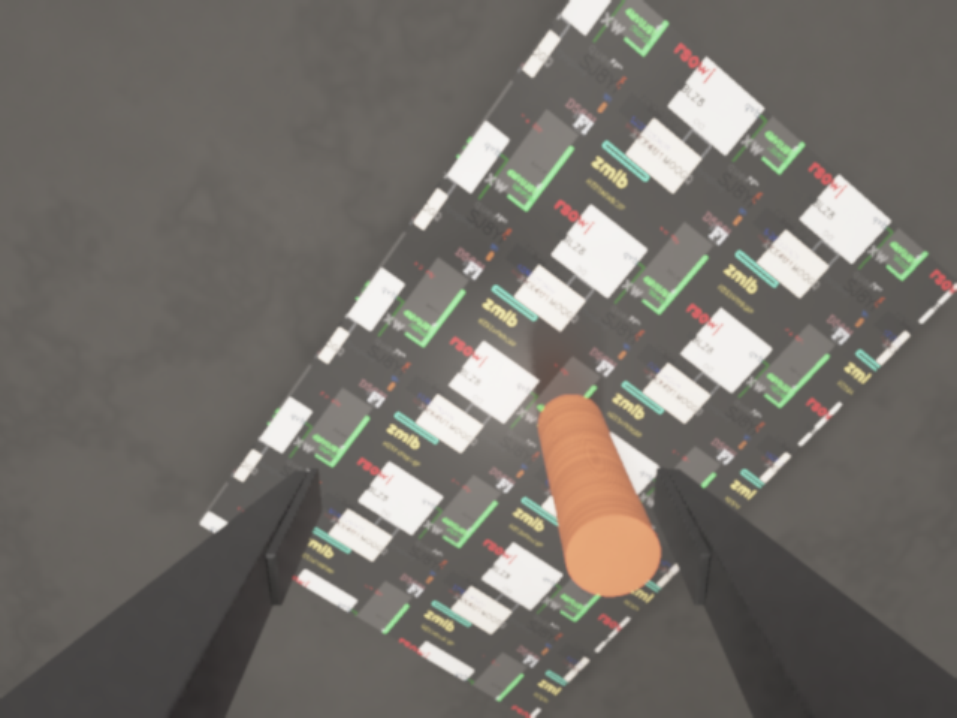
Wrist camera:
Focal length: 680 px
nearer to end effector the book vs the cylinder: The cylinder.
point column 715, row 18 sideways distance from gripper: 74 mm to the right.
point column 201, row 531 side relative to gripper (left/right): Left.
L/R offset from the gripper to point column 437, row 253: 17 mm to the left.
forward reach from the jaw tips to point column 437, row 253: 100 mm.
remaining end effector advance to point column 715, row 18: 116 mm.
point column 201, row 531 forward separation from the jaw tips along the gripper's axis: 113 mm.
